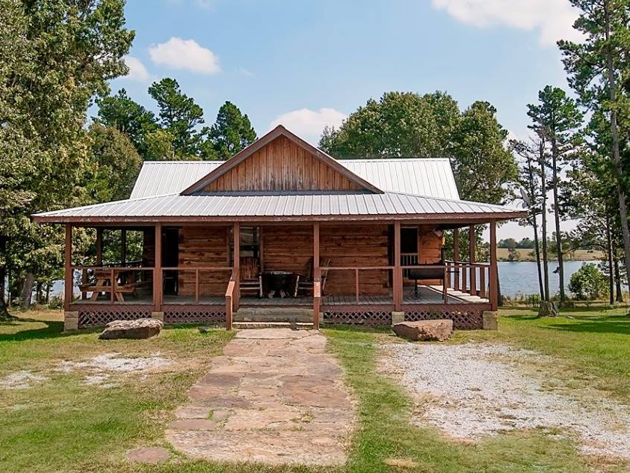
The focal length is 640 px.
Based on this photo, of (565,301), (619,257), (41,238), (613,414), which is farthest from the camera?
(619,257)

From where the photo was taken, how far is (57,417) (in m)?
8.19

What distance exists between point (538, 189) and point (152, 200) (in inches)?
1130

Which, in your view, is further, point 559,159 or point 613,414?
point 559,159

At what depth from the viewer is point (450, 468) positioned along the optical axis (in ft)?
21.4

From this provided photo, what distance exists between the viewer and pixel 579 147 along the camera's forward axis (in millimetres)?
38026

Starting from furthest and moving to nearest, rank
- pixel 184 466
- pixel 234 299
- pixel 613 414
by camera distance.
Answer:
pixel 234 299 > pixel 613 414 > pixel 184 466

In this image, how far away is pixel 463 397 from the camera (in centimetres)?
978

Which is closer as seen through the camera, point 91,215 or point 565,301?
point 91,215

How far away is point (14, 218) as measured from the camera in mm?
22124

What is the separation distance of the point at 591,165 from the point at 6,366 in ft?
82.3

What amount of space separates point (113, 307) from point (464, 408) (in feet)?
38.5

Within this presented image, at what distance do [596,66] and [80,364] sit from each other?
2559cm

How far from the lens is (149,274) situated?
925 inches

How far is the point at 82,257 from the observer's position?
32.7m

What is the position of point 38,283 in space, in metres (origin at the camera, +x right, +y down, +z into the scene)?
(-16.26, 2.66, 36.97)

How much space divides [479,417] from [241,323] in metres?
9.32

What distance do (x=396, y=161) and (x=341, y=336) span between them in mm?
10857

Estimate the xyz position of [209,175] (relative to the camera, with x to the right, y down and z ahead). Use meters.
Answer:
(-3.36, -1.96, 19.96)

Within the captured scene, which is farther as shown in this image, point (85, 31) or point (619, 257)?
point (619, 257)

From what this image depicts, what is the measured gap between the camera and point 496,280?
18.6 m

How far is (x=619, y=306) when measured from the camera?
119 feet

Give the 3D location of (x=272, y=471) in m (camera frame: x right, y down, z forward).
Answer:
(-0.43, 2.24, 6.30)
